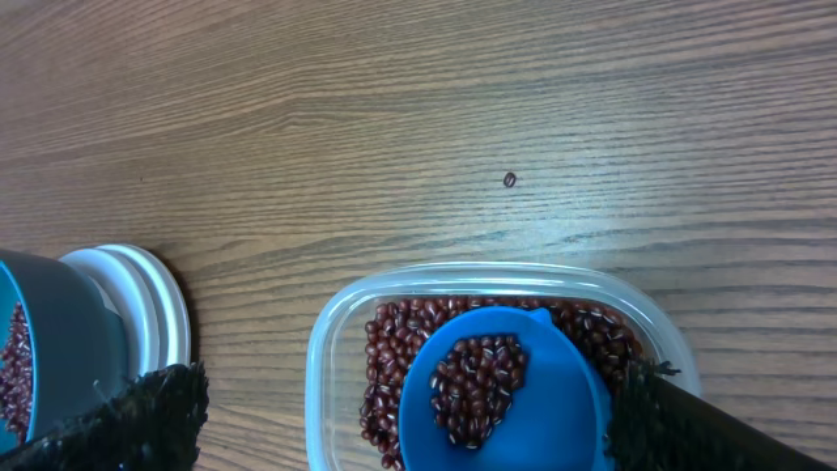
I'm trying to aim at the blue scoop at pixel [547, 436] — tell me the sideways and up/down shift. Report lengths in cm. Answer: right by 6.0 centimetres, then down by 9.4 centimetres
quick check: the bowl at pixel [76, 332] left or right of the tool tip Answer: left
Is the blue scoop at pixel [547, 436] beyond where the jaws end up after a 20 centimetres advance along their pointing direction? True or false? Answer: false
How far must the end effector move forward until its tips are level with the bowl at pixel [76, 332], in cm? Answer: around 12.8 centimetres
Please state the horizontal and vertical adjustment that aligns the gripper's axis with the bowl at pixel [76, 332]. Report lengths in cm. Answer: left by 20.0 centimetres, then down by 8.5 centimetres
